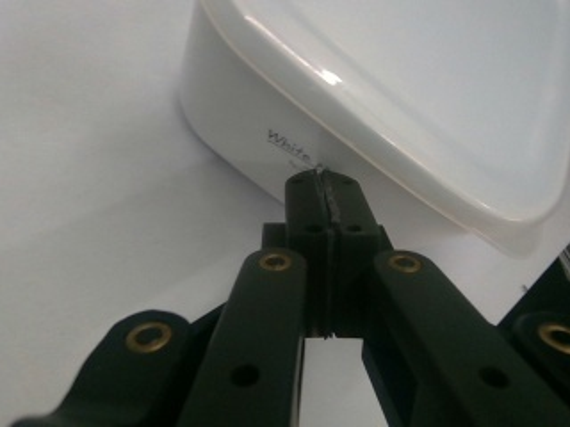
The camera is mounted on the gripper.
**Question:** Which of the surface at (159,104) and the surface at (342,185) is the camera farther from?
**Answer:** The surface at (159,104).

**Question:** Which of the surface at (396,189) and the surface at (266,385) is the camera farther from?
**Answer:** The surface at (396,189).

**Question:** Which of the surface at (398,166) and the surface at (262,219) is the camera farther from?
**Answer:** The surface at (262,219).

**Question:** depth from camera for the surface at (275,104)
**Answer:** Approximately 11 cm.

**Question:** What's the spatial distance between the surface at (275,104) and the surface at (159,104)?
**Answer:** Approximately 5 cm.

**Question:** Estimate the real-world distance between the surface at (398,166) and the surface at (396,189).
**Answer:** Approximately 1 cm.

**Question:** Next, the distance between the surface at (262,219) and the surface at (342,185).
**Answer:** Approximately 3 cm.

